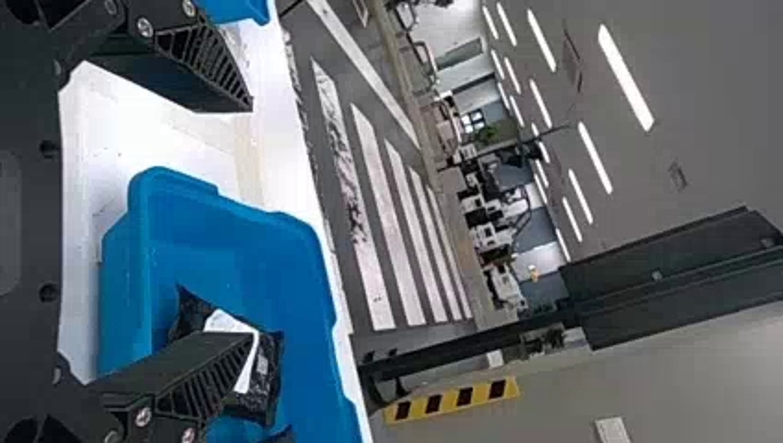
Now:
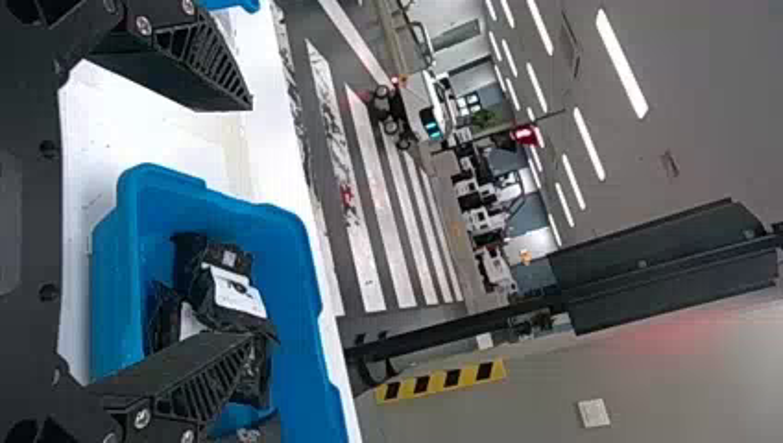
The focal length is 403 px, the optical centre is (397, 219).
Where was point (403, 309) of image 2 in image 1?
[412, 326]
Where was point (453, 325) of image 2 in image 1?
[463, 342]
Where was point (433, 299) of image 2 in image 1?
[441, 317]
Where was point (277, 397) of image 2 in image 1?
[289, 416]
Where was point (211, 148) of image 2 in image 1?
[222, 158]
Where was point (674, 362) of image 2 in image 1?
[695, 378]
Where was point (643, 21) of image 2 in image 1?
[645, 35]
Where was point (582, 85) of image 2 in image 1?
[586, 100]
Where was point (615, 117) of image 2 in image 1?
[621, 130]
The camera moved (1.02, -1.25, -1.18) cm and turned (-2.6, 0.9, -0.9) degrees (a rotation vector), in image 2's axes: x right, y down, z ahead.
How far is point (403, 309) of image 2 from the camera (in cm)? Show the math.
Match in image 1: (412, 326)
Lens distortion: small
Corrected for the turn = (412, 326) rotated by (2.6, -0.9, 0.9) degrees = (404, 307)
Shift in y = 307 − 309 = -2 px, too small to triangulate
Depth ≈ 353.1 cm
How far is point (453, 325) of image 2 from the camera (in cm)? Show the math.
Match in image 1: (463, 342)
Lens distortion: small
Corrected for the turn = (463, 342) rotated by (2.6, -0.9, 0.9) degrees = (454, 323)
Shift in y = 323 − 325 = -2 px, too small to triangulate
Depth ≈ 161.9 cm
